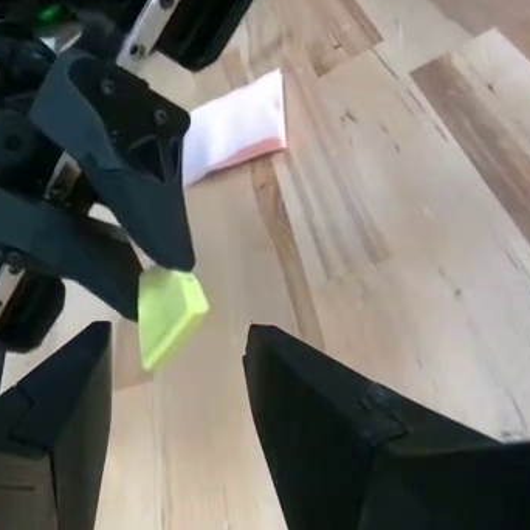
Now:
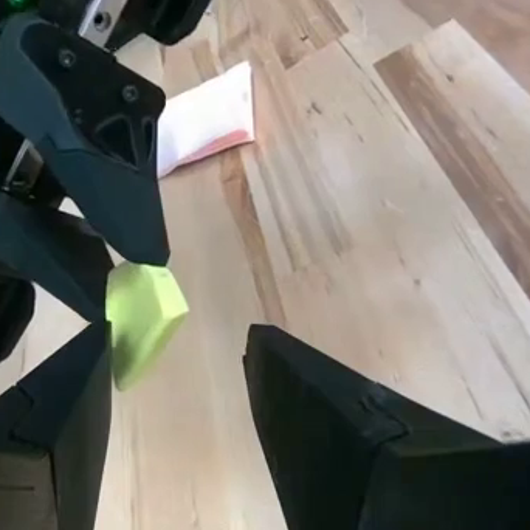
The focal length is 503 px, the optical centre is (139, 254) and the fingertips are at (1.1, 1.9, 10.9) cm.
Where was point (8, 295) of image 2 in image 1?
[38, 290]
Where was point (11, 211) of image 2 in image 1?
[52, 217]
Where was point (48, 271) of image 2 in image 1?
[87, 272]
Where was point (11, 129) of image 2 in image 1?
[55, 146]
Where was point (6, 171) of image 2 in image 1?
[47, 180]
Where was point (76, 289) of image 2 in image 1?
[113, 288]
